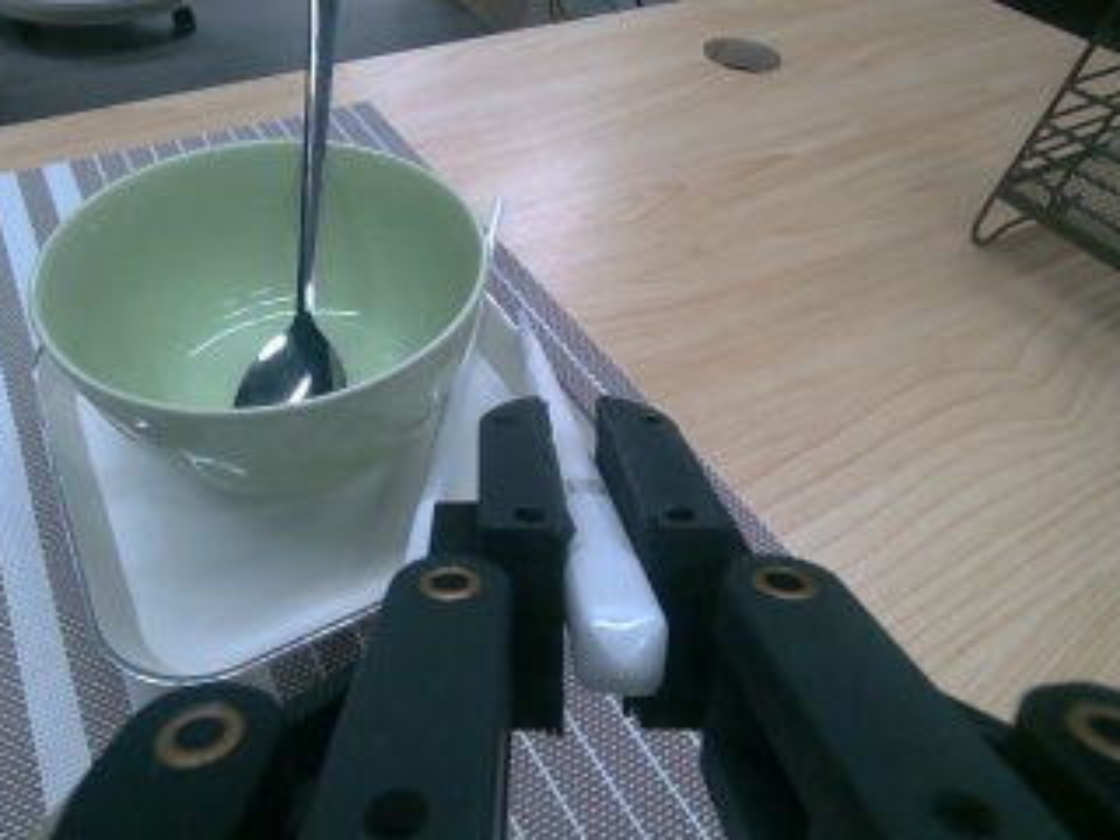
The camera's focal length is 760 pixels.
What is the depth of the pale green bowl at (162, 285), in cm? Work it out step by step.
Physical size ≈ 11.8 cm
Edges: (81, 206), (444, 388)
Size in pixels = √((444 - 81)² + (388 - 206)²) = 406 px
Distance = focal length · physical size / size in pixels = 760 · 11.8 / 406 = 22.1 cm
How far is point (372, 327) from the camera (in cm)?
26.3
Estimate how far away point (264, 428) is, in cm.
17.4
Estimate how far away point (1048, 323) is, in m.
0.32
